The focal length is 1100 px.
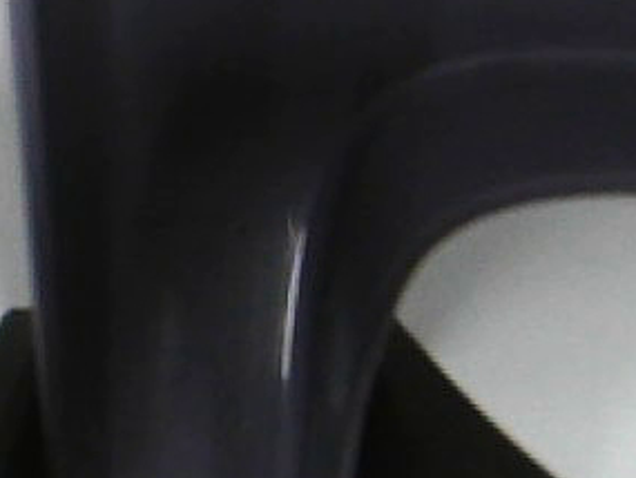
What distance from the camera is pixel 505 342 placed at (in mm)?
122

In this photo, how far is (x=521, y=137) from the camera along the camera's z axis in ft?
0.350

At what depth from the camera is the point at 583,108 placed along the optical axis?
0.106m

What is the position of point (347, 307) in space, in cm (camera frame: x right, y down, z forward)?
(0.3, 0.7, 11.4)

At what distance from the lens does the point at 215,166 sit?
0.108 m

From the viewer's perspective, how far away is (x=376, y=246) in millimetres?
112

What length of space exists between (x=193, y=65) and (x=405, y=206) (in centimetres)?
2.5

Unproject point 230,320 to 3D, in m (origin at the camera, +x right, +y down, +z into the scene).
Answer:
(-0.009, 0.008, 0.116)

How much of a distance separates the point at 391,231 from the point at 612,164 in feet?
0.070

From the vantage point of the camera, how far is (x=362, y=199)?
0.111 meters

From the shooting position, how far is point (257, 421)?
0.398ft

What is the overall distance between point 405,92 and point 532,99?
0.012m

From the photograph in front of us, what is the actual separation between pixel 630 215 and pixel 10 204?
6.1 cm

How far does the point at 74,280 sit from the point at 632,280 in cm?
5.6

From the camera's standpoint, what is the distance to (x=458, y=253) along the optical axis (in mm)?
114

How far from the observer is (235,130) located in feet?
0.348

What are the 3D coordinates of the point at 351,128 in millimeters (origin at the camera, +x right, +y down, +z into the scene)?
(3, -11, 107)

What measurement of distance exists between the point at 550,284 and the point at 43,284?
0.051m
